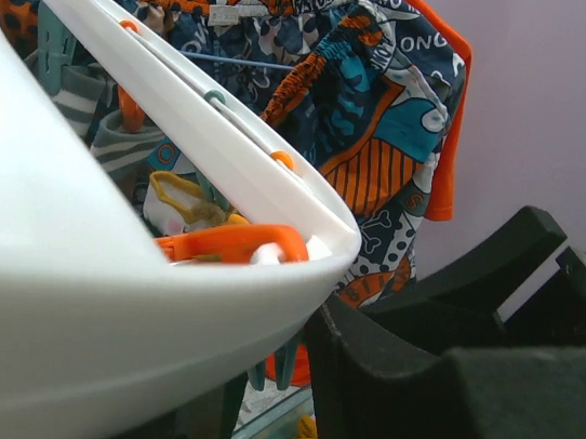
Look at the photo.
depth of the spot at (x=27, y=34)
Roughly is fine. About 27 cm from the camera.
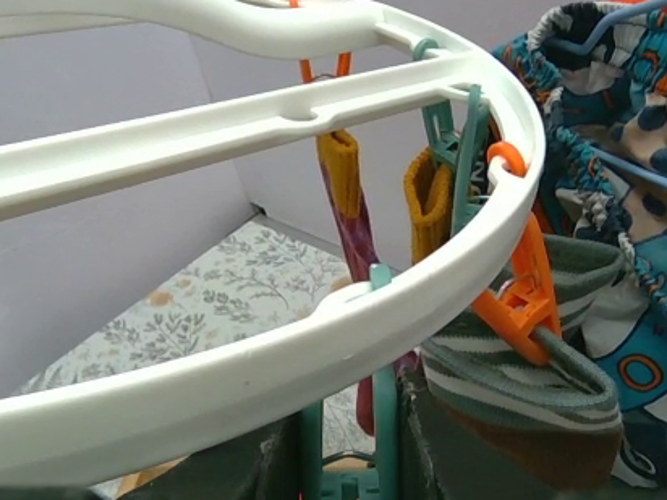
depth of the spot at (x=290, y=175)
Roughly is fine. About 90 cm from the camera.
